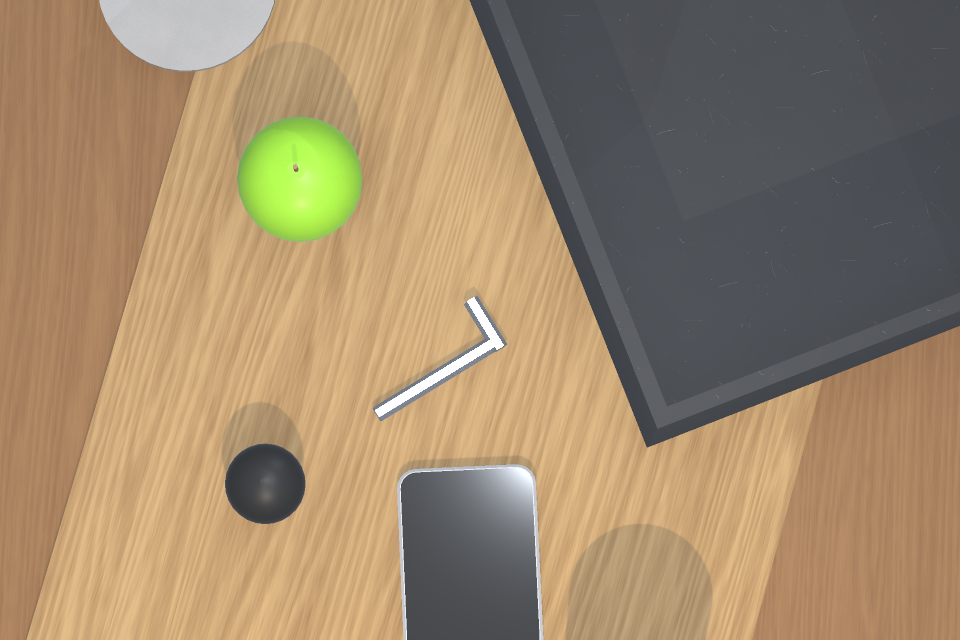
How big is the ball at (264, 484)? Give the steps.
Real size ≈ 4.2 cm
Edges: (225, 484), (305, 484)
Size in the image = 305 − 225 = 80 px
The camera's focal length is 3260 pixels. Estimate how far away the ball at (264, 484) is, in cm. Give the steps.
Distance = focal length × real size ÷ size in the image = 3260 × 4.2 ÷ 80 = 171.2 cm
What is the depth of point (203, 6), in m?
1.782
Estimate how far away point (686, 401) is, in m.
1.638
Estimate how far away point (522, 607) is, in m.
1.737
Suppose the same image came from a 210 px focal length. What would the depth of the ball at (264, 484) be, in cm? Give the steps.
Distance = focal length × real size ÷ size in the image = 210 × 4.2 ÷ 80 = 11.0 cm
